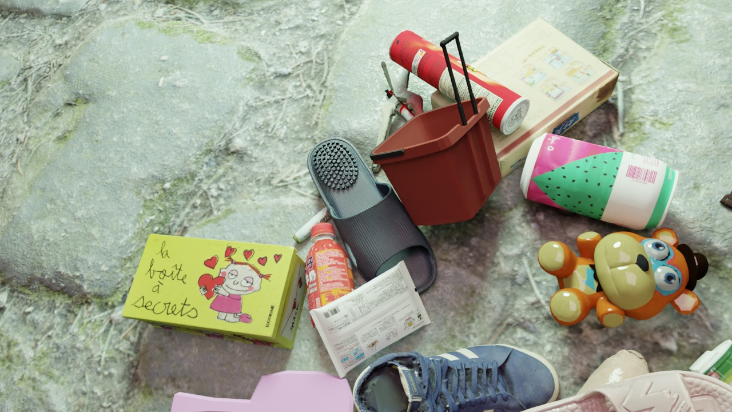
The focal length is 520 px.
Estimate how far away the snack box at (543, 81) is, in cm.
74.9
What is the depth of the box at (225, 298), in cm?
70.1
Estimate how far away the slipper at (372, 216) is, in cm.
69.7
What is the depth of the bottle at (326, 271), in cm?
68.8
